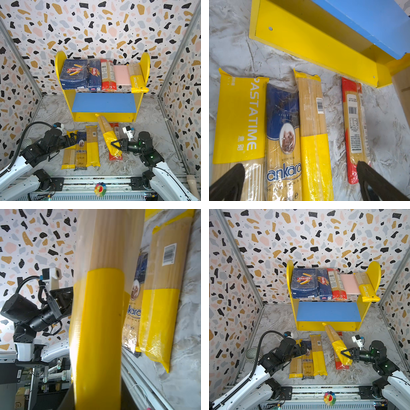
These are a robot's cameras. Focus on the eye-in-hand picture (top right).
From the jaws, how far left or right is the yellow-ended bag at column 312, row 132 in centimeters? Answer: 3 right
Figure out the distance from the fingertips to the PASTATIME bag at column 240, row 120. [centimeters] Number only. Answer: 15
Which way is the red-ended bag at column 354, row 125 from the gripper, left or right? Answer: right
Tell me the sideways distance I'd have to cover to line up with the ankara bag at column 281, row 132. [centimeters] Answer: 4 left
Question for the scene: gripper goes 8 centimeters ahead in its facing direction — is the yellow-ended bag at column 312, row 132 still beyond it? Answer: Yes.
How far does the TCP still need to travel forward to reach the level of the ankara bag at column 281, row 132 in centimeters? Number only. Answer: 11
